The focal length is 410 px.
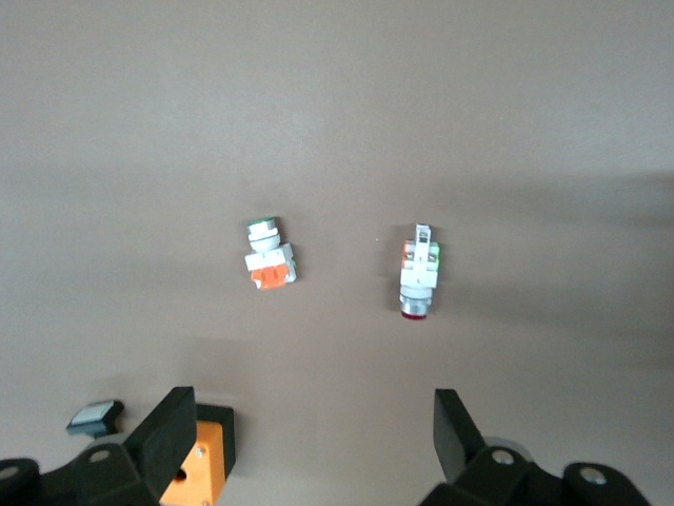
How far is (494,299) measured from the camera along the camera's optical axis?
0.380 m

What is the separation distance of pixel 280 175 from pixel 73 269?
9.93 inches

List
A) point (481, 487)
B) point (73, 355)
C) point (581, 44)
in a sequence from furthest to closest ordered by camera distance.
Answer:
1. point (73, 355)
2. point (581, 44)
3. point (481, 487)

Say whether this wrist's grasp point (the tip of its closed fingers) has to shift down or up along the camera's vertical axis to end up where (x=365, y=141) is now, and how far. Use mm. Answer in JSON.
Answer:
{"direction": "up", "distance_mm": 165}

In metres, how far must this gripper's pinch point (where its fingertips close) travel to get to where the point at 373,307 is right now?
0.238

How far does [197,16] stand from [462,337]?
380mm

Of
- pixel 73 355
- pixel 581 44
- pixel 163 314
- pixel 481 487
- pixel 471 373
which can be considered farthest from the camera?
pixel 73 355

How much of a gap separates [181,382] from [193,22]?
360 mm

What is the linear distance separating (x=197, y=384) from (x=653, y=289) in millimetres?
457

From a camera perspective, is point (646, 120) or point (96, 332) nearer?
point (646, 120)

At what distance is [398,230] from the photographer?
37.7 cm

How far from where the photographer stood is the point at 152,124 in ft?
1.259

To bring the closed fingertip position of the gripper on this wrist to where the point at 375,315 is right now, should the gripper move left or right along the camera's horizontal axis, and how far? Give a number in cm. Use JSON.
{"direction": "right", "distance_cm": 4.5}

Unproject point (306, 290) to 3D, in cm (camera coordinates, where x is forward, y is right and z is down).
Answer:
(40.3, -3.3, 3.2)

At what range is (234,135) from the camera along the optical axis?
0.376 meters

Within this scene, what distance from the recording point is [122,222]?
16.21 inches

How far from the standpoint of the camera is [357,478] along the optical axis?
44.7 centimetres

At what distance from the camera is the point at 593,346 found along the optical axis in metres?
0.378

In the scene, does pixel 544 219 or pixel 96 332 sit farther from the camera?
pixel 96 332

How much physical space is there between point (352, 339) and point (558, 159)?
0.248 metres

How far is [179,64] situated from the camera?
1.204 ft

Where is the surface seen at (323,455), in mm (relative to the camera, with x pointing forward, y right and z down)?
(446, -18, 218)

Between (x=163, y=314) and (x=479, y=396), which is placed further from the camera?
(x=163, y=314)

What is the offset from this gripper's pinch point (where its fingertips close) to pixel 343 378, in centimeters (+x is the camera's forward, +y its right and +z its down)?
(25.7, 1.4, 6.3)

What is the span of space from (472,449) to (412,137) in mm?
290

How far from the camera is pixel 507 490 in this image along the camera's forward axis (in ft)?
0.301

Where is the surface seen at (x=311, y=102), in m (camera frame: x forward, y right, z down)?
(0.360, -0.026, -0.137)
